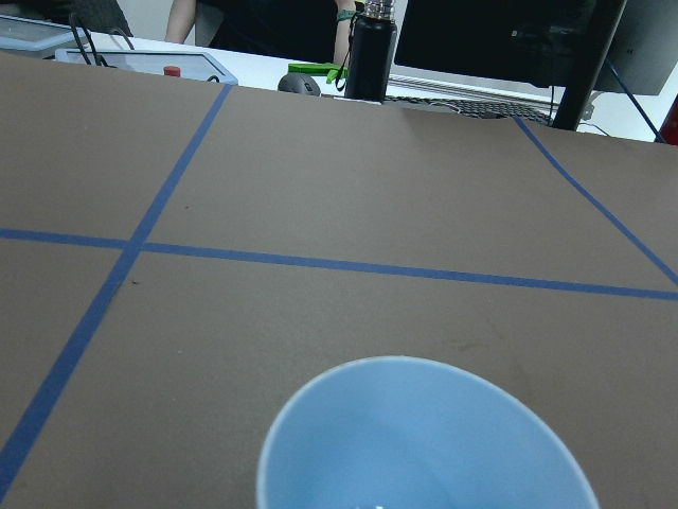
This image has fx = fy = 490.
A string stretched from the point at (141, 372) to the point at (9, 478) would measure 64 mm.
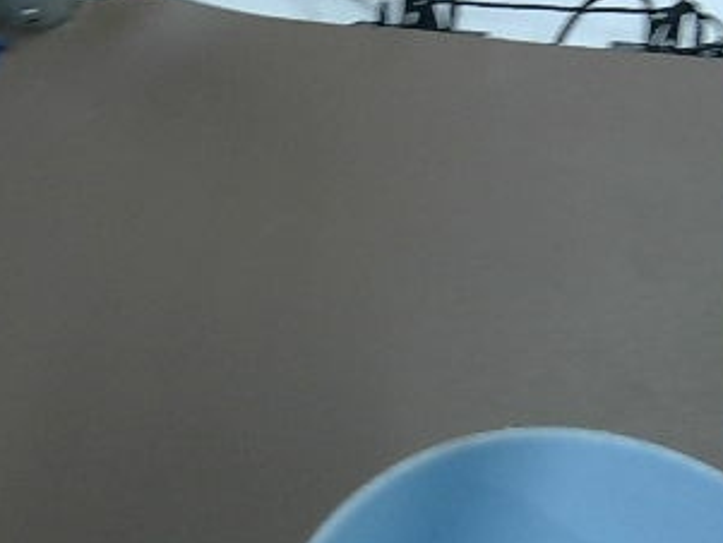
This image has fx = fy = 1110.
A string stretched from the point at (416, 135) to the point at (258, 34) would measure 126 mm.
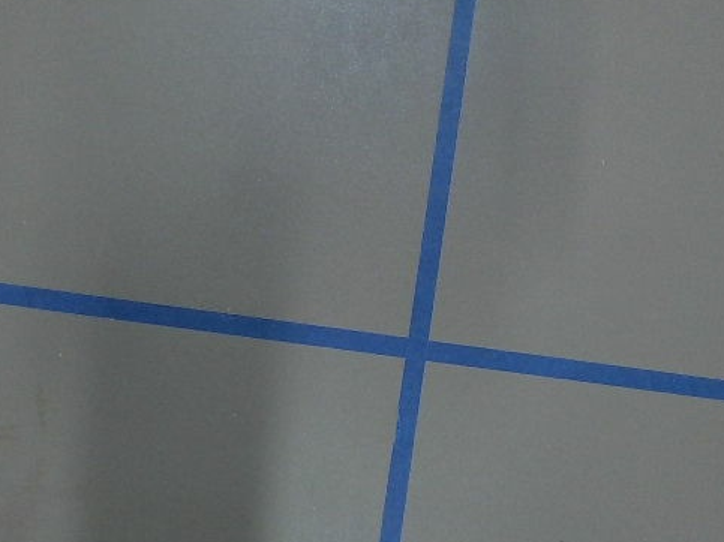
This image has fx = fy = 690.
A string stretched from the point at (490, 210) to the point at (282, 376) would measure 130 mm.
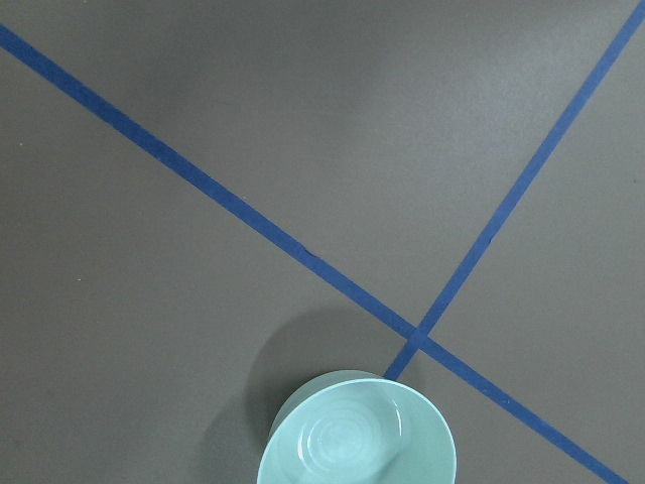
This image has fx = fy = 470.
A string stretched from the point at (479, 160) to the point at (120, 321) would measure 247 mm.
